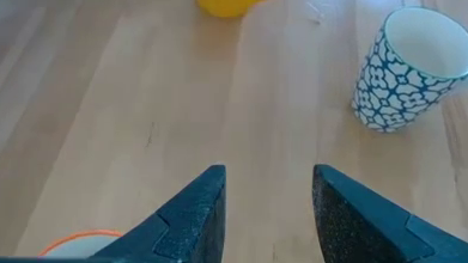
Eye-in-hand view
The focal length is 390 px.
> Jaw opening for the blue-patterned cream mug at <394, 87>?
Roughly 3.2 inches.
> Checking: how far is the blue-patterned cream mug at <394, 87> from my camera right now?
Its depth is about 13.3 inches.
